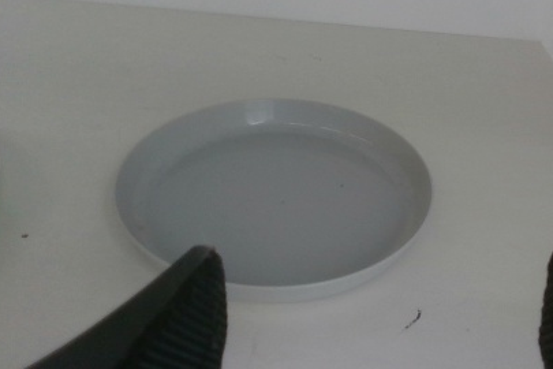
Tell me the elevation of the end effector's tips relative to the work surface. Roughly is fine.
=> The tips are 16 cm up.
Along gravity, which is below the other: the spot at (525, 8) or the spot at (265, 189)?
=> It's the spot at (265, 189).
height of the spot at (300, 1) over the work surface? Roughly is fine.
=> Its height is 2 cm.
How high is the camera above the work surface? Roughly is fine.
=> It's 25 cm up.
